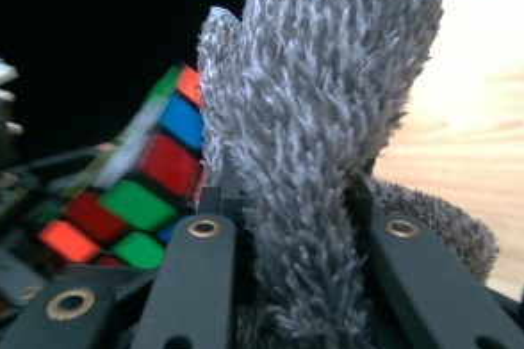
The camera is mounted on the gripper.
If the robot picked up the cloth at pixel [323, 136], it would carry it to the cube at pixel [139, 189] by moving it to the left in the frame.
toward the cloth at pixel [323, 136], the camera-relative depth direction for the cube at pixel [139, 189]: closer
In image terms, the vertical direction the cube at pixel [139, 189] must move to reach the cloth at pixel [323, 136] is up.
